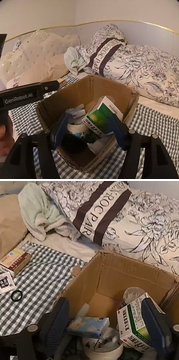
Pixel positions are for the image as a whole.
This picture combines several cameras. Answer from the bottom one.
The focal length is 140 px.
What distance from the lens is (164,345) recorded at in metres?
0.068

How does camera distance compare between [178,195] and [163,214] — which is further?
[178,195]

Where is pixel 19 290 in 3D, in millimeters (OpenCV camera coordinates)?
(-207, 59, 391)

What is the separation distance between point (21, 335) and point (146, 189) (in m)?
1.282

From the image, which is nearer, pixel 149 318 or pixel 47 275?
pixel 149 318

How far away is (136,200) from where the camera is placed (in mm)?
540

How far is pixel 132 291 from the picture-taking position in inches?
13.04

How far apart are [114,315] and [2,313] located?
303 millimetres

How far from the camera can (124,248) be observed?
1.661 feet

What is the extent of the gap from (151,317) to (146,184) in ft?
4.054

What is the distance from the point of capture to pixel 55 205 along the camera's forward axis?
23.55 inches

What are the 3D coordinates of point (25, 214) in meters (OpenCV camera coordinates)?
(-0.286, -0.240, 0.554)

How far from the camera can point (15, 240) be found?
52.5cm

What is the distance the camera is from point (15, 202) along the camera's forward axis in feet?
1.870

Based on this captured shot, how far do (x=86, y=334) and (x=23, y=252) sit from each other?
0.381 m

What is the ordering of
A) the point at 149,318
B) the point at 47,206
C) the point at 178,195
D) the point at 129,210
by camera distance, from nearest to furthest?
the point at 149,318 < the point at 129,210 < the point at 47,206 < the point at 178,195

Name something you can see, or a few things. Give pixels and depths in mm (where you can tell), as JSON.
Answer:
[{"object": "blue tissue pack", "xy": [88, 326], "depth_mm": 261}, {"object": "red-and-white box", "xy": [14, 261], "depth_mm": 438}, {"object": "small sachet", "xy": [3, 283], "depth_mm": 384}, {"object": "cardboard box", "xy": [129, 271], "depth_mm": 345}, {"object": "black ring", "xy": [17, 296]}]

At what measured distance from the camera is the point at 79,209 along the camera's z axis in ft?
1.666
